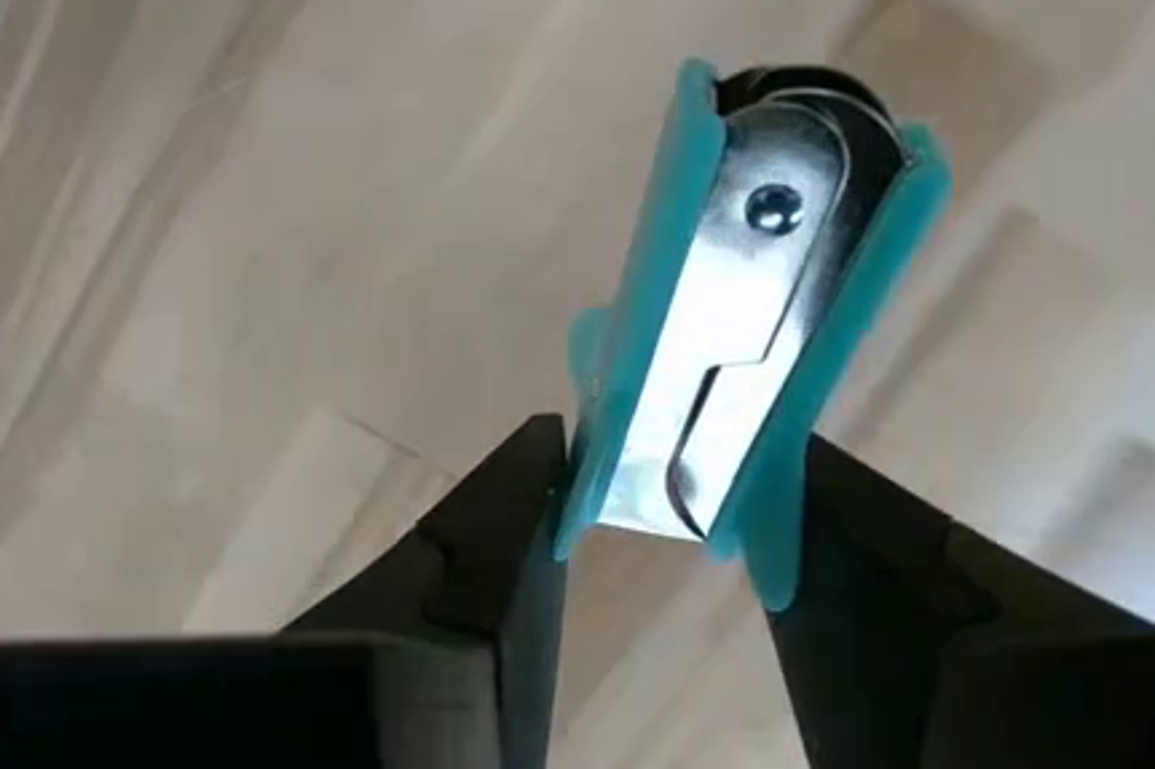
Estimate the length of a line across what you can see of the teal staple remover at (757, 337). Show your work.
Real size ≈ 2.3 cm
Endpoints: (619, 284), (841, 370)
Apparent size = √((841 − 619)² + (370 − 284)²) = 238 px
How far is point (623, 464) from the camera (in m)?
0.088
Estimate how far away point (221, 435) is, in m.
0.158
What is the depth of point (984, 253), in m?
0.158
